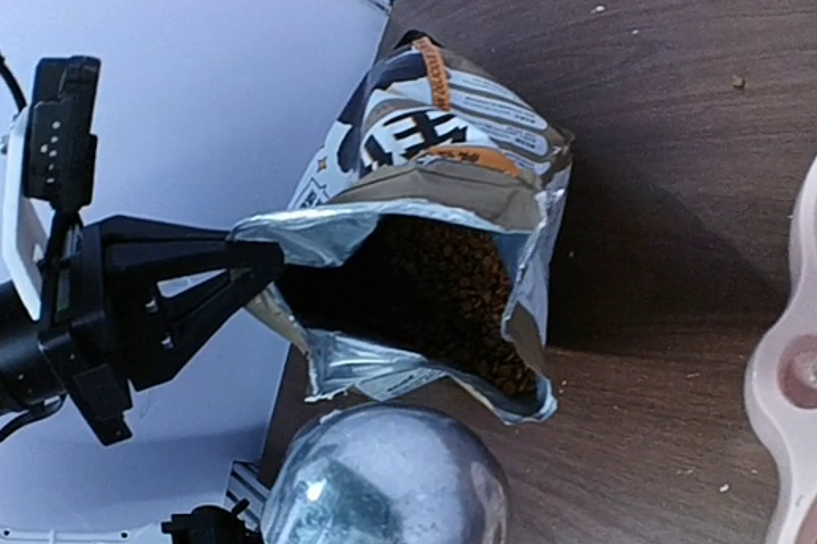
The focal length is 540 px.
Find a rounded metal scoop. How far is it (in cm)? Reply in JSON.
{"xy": [387, 494], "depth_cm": 9.6}
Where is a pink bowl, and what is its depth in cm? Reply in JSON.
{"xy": [809, 379], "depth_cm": 19.3}
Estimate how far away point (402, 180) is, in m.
0.216
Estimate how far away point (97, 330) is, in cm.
17.3
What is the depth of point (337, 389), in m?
0.277
